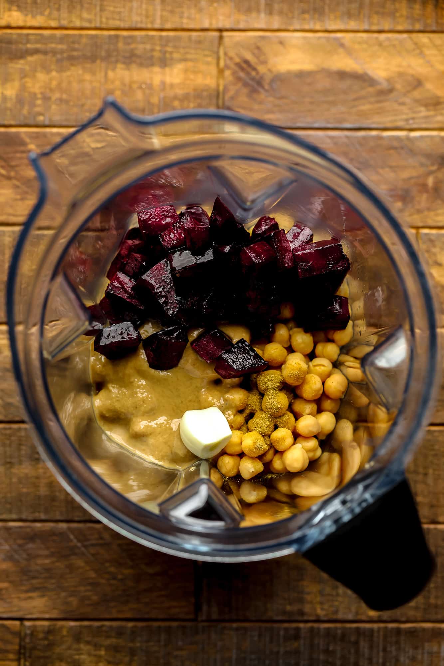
What gripper opening do I need for the roasted beet cube @ 161,288?
-> 1.5 centimetres.
What gripper opening do I need for the diced beet @ 321,268?
a: 2.3 centimetres
b: 4.5 centimetres
c: 1.2 centimetres
d: 9.0 centimetres
-> a: 2.3 centimetres
From the camera, how far is the blender handle?
a: 22.2 centimetres
b: 36.7 centimetres
-> b: 36.7 centimetres
Length of the straight line joining the peeled garlic clove @ 205,431 and the diced beet @ 321,268?
a: 4.4 centimetres
b: 2.2 centimetres
c: 8.8 centimetres
-> c: 8.8 centimetres
The blender handle — how wide is it in reality?
a: 1.0 centimetres
b: 9.0 centimetres
c: 2.0 centimetres
d: 4.3 centimetres
-> d: 4.3 centimetres
Looking at the peeled garlic clove, how wide is it?
a: 2.2 centimetres
b: 3.5 centimetres
-> a: 2.2 centimetres
